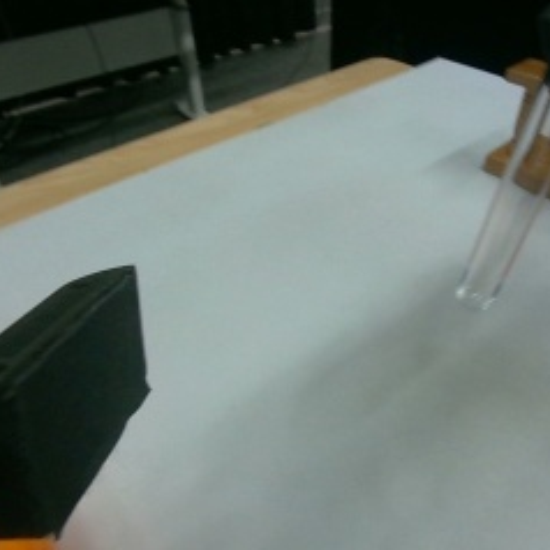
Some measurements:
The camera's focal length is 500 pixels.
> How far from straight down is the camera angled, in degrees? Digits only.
48
